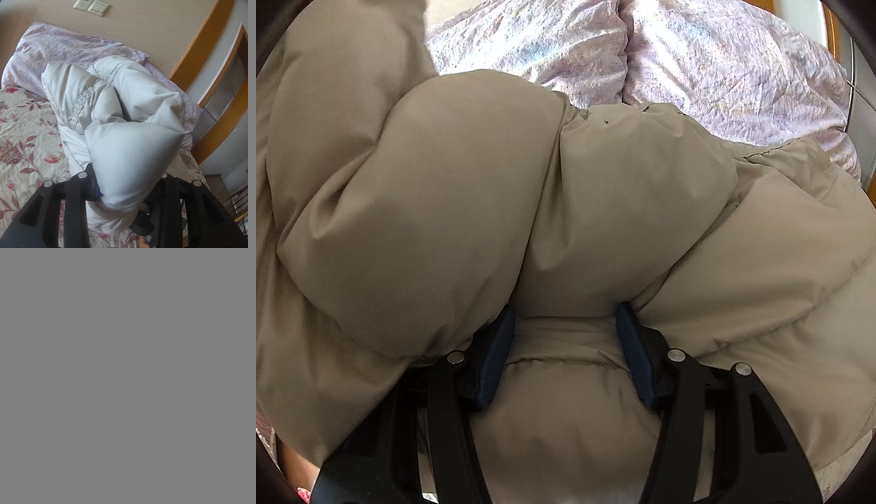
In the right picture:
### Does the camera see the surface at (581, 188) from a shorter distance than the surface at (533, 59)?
yes

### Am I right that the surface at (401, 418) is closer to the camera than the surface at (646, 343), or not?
yes

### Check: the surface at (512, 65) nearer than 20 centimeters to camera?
no

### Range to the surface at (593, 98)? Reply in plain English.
Its depth is about 29.7 centimeters.

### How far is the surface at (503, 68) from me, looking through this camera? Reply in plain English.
Approximately 30.7 centimeters.

